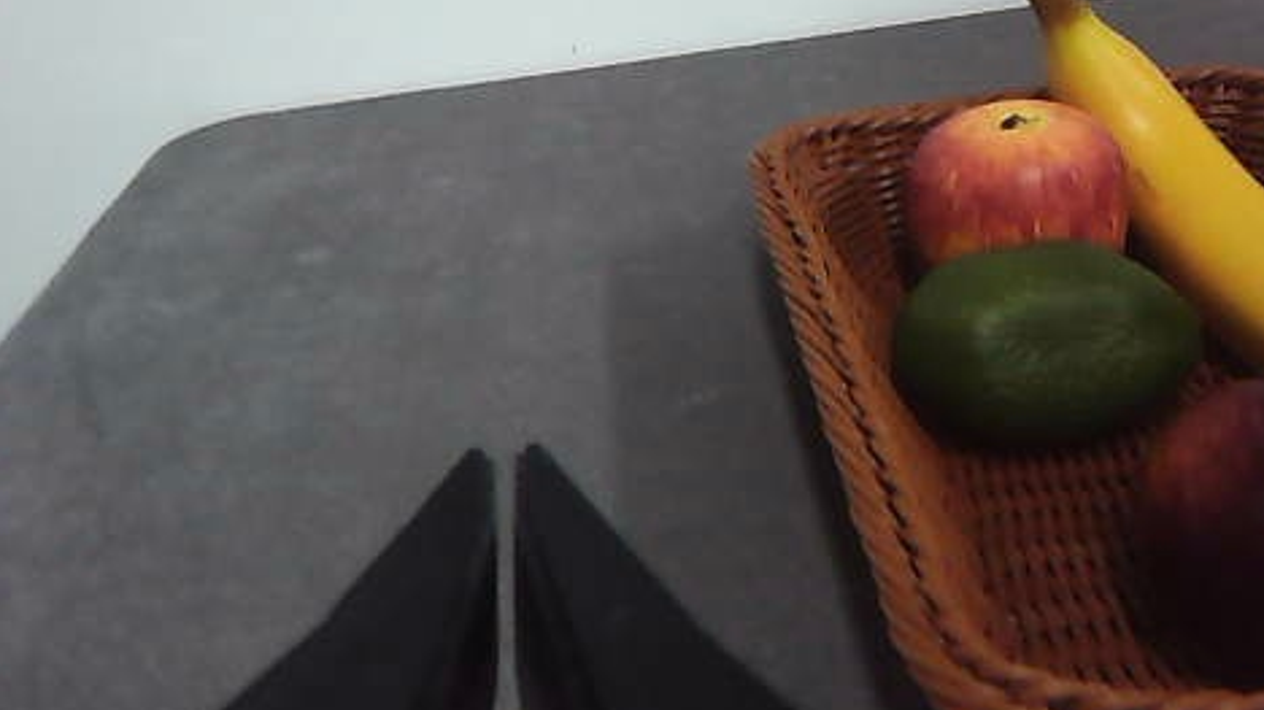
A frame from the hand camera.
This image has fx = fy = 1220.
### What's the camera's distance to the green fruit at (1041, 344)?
I'd say 0.333 meters.

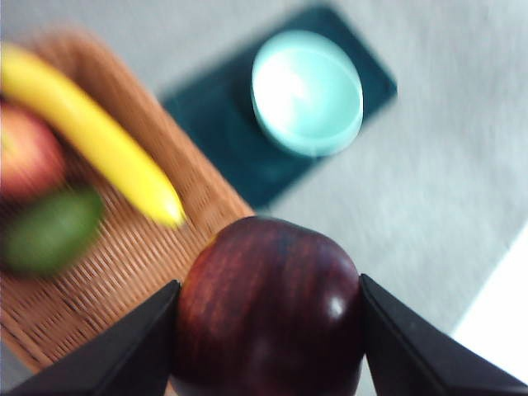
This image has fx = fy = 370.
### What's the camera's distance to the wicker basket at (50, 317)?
I'd say 0.313 meters.

